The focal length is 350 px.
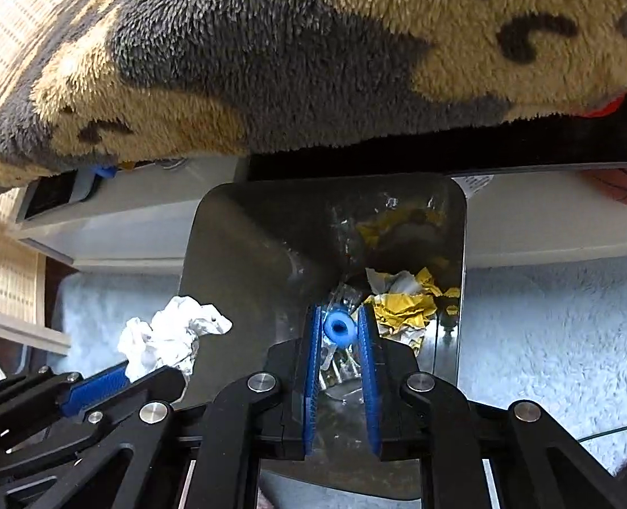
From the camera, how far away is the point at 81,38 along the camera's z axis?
11.9 cm

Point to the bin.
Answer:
(249, 244)

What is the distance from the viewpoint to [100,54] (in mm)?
107

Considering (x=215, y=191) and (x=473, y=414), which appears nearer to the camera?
(x=473, y=414)

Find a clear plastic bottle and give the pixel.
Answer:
(343,380)

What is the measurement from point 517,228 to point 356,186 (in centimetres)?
21.7

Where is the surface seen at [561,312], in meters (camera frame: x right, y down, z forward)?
(0.293, 0.074, 0.337)

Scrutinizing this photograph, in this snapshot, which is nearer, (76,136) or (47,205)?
(76,136)

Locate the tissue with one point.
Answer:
[170,335]

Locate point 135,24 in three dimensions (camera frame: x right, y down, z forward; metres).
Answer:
(-0.068, -0.083, 0.097)

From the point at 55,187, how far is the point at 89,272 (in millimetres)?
364

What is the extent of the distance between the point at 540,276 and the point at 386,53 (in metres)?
0.373

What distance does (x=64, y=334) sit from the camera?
63.7cm

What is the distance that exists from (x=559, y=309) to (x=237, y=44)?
16.61 inches

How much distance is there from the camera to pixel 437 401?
2.84 inches

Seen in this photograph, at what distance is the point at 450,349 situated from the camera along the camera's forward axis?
17.6cm

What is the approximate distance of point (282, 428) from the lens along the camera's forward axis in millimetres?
70

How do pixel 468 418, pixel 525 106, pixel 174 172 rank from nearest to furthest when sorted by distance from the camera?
1. pixel 468 418
2. pixel 525 106
3. pixel 174 172

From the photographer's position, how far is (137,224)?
0.355m

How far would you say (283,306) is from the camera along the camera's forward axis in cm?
36.9
